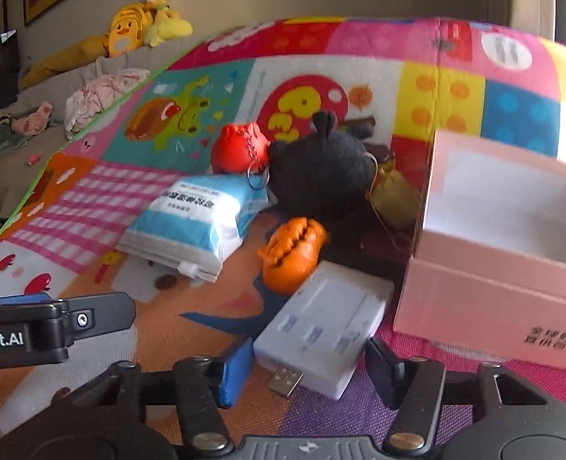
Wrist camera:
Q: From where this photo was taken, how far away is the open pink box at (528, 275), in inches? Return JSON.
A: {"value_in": 4.7}
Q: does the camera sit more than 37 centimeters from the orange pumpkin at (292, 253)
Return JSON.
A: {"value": false}
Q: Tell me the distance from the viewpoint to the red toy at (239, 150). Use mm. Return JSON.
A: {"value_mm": 260}
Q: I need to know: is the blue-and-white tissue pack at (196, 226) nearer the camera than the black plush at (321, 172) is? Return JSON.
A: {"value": true}
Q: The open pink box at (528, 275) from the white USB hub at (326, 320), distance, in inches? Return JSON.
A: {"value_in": 3.9}
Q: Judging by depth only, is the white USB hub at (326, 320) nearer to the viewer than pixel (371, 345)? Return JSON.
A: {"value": false}
